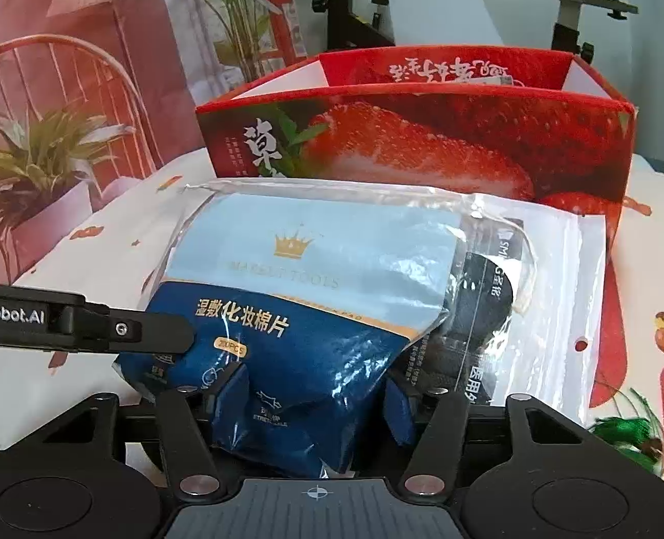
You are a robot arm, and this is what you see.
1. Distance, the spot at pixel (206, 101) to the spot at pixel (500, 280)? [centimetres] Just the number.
66.3
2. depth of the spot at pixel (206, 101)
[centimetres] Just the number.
65.7
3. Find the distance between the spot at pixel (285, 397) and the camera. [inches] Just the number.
5.6
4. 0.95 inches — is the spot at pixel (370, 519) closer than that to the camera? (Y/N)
N.
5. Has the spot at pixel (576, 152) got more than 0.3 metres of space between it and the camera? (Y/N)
N.
